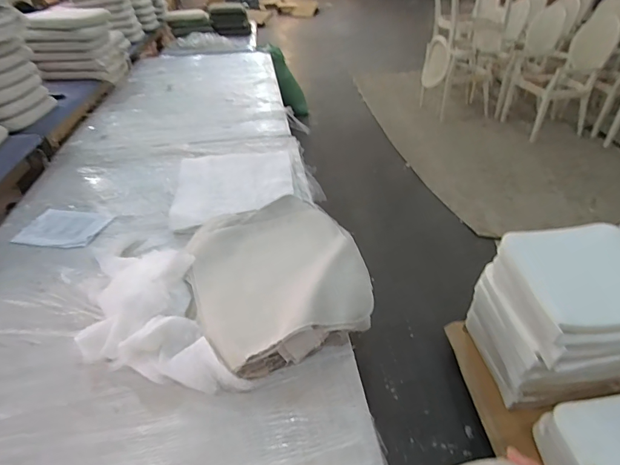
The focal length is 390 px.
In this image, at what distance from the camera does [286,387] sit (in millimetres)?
956

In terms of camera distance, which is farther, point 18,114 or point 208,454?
point 18,114

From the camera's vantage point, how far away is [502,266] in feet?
4.401

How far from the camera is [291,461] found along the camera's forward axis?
817mm

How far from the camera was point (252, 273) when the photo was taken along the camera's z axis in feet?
3.479

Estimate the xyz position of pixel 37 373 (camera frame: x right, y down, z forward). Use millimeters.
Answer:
(-694, 359, 1035)

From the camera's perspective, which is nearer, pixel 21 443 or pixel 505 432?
pixel 21 443

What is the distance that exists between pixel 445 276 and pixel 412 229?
0.363 metres

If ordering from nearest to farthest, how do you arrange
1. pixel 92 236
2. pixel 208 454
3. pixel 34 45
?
pixel 208 454 → pixel 92 236 → pixel 34 45

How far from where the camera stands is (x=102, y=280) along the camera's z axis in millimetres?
1213

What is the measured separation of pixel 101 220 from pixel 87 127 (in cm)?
109.3

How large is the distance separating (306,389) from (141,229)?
35.81 inches

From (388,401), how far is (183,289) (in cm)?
96.1

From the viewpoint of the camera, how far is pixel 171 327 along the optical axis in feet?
3.289

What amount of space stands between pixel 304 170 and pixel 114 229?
833 mm

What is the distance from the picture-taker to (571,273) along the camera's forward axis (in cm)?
148.3

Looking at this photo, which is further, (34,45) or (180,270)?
(34,45)

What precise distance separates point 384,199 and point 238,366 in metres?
1.902

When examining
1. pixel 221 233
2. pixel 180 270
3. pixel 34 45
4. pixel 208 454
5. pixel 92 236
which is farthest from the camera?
pixel 34 45

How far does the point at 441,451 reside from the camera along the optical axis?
1.401 m

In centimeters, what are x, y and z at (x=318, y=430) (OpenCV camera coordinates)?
(2.0, 43.6, 86.4)

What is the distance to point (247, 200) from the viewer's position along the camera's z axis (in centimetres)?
158.2

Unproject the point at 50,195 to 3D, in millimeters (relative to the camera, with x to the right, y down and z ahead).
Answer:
(-1116, -158, 1746)
